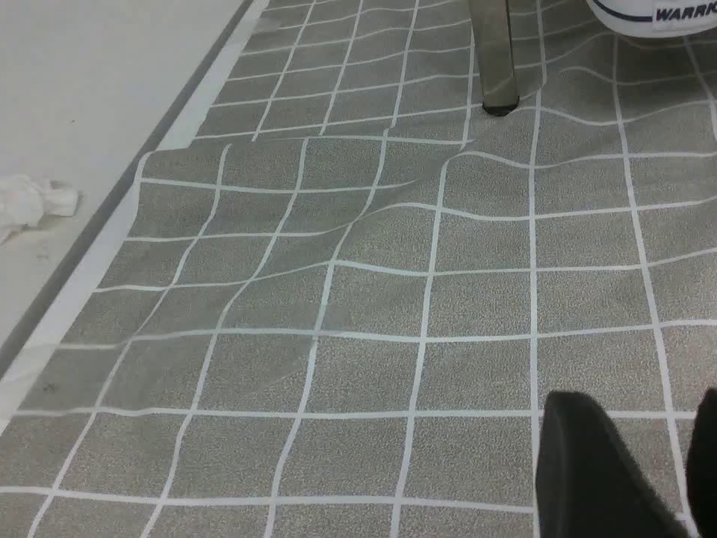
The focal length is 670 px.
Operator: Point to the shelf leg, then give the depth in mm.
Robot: <493, 57>, 389 mm
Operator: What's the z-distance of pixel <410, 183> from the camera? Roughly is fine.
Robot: approximately 380 mm
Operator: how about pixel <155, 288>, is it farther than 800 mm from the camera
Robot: no
